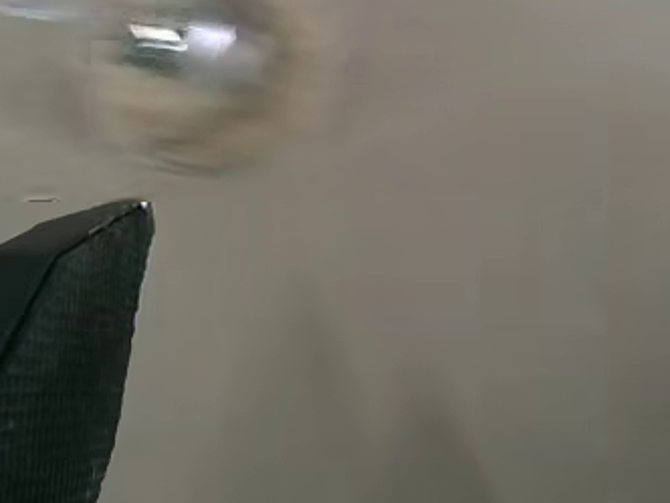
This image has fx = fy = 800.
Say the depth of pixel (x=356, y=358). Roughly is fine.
5 in
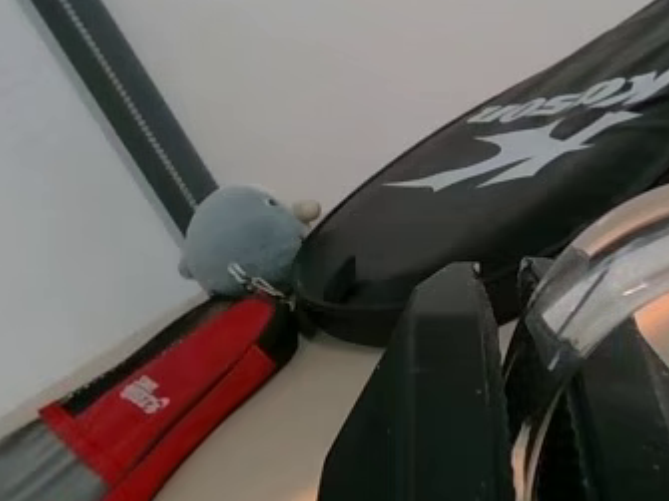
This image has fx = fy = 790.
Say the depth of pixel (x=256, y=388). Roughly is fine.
15 in
